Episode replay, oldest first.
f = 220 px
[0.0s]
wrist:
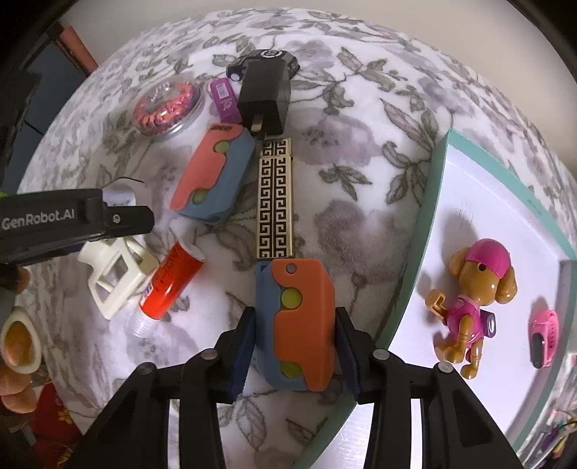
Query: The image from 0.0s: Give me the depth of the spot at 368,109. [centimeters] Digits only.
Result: 14.7
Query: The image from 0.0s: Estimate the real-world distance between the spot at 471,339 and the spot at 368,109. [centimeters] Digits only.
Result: 18.3
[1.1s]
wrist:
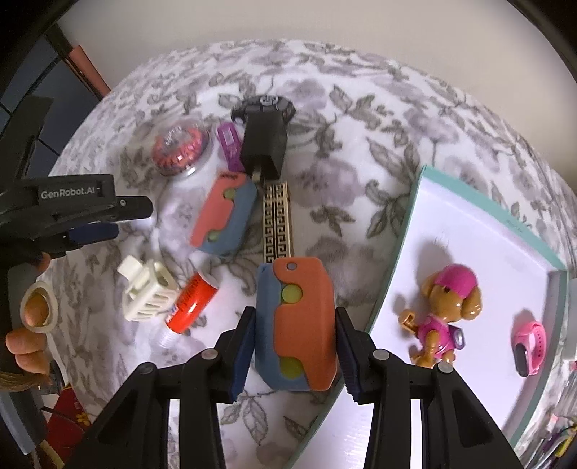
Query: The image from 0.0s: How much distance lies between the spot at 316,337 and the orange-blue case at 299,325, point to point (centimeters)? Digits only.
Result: 1.0
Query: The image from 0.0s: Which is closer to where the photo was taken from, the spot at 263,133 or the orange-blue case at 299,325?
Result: orange-blue case at 299,325
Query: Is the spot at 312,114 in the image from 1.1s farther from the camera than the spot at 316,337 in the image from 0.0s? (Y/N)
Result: Y
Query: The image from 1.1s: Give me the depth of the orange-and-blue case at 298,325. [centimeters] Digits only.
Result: 10.3
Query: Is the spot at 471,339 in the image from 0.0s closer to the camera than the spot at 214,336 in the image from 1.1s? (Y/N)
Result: Y
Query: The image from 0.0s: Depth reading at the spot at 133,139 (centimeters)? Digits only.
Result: 16.5
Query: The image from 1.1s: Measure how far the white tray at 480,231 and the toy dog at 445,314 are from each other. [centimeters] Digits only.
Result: 10.1
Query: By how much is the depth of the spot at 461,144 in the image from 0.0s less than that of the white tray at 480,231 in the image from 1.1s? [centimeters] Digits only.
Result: 3.8
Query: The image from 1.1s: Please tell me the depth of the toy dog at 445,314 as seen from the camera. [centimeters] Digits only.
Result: 11.6
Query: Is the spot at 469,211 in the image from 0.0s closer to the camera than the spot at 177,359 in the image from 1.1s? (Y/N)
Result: Y
